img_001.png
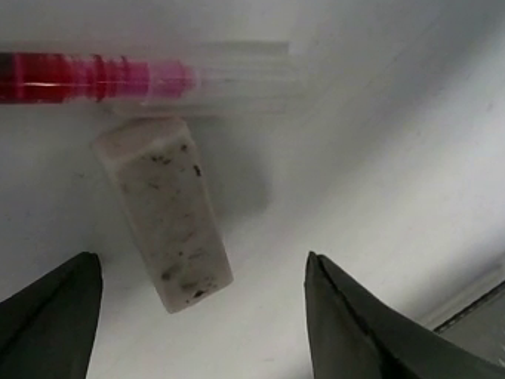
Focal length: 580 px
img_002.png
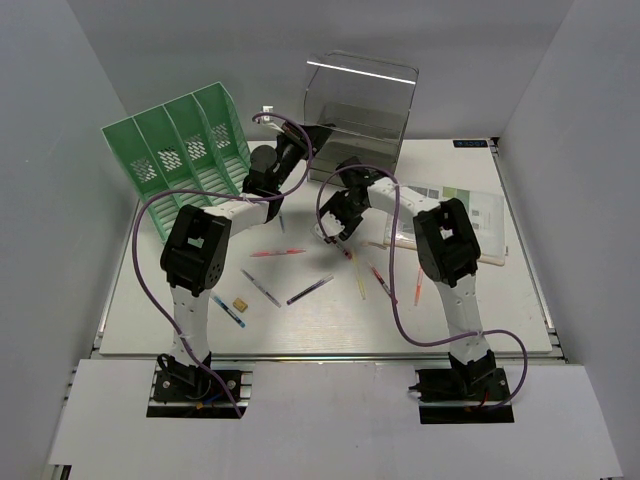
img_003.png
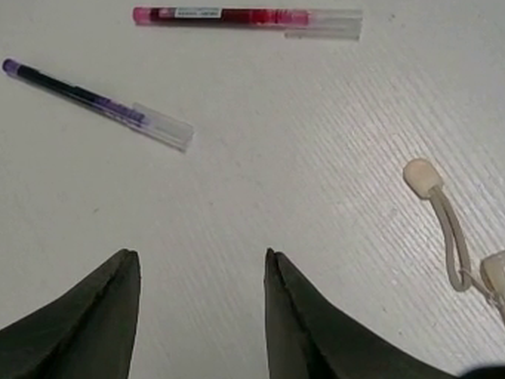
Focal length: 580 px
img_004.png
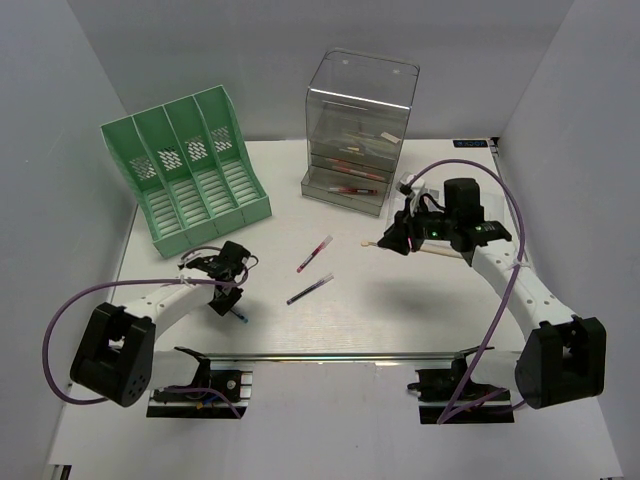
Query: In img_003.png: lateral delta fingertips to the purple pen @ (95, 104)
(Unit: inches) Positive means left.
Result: +3.0
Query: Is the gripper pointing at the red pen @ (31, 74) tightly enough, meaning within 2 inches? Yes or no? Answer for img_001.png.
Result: No.
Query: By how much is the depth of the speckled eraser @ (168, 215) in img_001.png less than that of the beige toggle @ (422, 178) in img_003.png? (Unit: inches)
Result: 6.5
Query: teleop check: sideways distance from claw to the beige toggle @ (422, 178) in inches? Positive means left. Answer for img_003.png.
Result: -4.3
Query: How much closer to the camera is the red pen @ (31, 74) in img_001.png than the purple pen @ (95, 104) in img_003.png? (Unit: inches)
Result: 9.9
